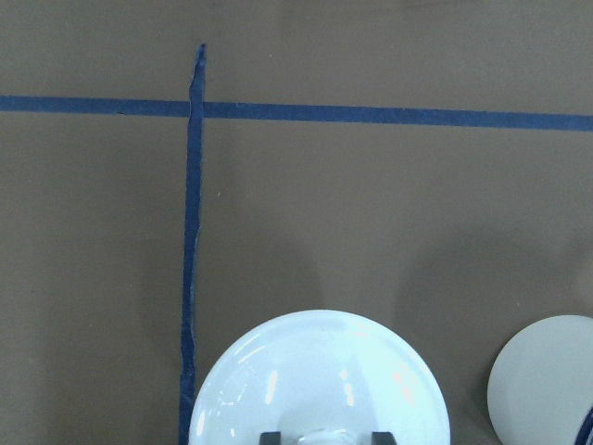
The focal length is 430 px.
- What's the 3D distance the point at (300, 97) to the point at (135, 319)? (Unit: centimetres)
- 17.1 centimeters
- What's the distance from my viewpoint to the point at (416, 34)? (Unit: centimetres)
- 26.5 centimeters
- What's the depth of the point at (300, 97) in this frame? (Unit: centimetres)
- 26.6 centimeters
